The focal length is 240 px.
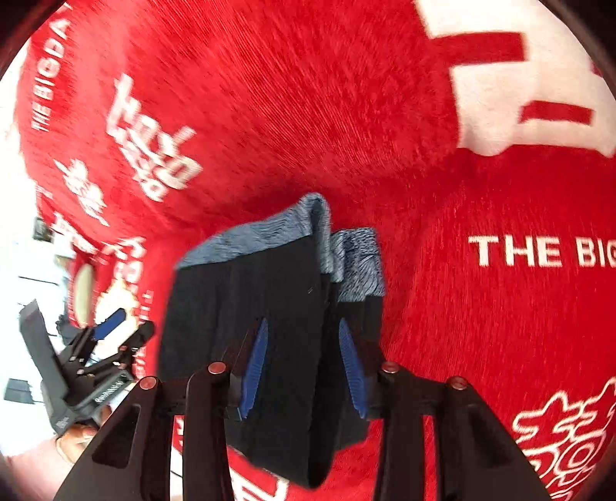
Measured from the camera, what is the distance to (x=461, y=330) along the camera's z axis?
14.5cm

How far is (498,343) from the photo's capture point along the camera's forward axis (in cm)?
12.6

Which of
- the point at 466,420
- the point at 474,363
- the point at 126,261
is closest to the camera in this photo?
the point at 466,420

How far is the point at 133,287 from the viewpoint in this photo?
472mm

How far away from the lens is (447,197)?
0.550ft

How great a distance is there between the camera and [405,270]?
177 millimetres

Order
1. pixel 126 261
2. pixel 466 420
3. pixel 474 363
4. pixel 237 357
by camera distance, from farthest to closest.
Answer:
pixel 126 261 > pixel 474 363 > pixel 237 357 > pixel 466 420

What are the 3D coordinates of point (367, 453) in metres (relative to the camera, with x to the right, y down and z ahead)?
(0.055, 0.166, 0.151)

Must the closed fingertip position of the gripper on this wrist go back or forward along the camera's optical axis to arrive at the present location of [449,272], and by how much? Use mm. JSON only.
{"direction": "forward", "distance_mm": 30}

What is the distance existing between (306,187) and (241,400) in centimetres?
19.1

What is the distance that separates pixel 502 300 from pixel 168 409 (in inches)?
8.33

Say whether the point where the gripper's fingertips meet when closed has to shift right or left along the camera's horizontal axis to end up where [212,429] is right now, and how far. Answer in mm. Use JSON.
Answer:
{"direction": "left", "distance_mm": 27}

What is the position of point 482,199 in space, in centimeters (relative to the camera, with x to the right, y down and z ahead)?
(14.6, -5.1, 14.9)

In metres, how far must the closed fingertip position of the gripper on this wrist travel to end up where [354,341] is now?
0.039

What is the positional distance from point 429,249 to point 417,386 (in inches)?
5.18

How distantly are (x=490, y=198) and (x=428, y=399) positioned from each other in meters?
0.169

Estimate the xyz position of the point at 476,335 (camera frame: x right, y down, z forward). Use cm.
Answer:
(12.9, 5.6, 13.8)

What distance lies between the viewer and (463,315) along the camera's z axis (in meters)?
0.147

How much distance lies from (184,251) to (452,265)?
377 mm

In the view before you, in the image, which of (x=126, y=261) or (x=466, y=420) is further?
(x=126, y=261)

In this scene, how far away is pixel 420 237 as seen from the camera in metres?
0.174

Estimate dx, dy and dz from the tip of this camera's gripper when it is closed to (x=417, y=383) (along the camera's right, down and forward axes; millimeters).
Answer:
(37, 5, -63)

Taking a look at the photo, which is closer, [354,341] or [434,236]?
[354,341]

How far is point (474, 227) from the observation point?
15.2 centimetres

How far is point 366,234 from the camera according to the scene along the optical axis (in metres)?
0.186

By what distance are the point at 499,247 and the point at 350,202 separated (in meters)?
0.141
